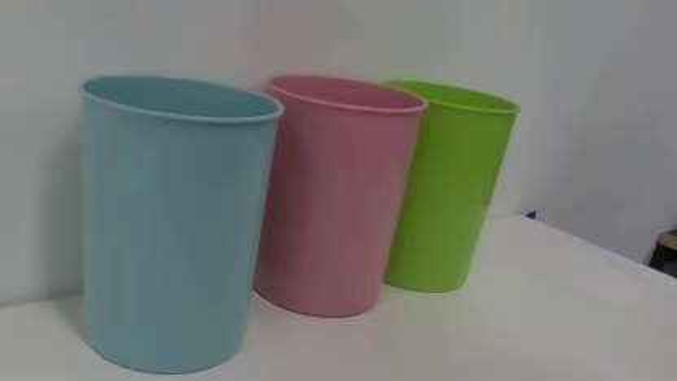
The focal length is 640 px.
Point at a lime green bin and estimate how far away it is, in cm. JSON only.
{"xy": [448, 184], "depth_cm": 70.3}
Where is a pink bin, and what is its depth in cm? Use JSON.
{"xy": [332, 194], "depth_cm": 61.6}
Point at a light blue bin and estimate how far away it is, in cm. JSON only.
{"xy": [173, 222], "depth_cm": 48.5}
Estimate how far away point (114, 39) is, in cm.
56.8
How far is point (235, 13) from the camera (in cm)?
62.6
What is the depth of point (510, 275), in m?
0.850
